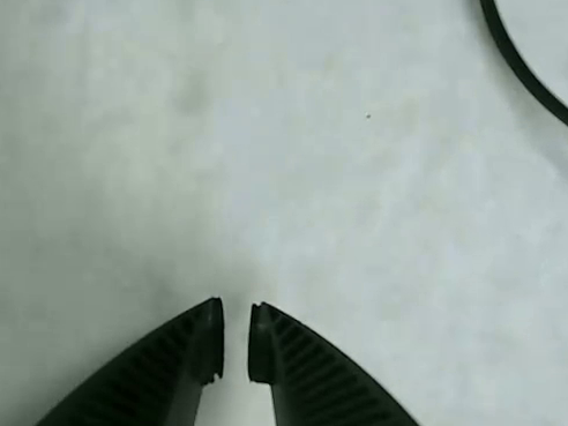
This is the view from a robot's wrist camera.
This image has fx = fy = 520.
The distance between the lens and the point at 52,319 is 13.4 cm.
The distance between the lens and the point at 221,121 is 14.5 cm.
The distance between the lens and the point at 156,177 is 14.1 cm.
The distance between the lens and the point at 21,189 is 13.5 cm.
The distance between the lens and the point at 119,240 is 13.8 cm.
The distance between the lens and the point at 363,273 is 14.6 cm.
